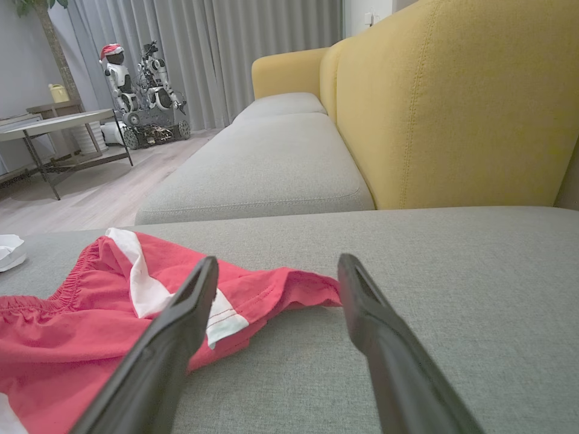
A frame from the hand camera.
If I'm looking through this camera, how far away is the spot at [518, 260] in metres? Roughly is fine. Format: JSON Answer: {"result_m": 0.3}
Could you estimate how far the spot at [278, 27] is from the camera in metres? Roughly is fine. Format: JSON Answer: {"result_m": 3.4}
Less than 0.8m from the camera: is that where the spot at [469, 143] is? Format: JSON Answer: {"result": true}
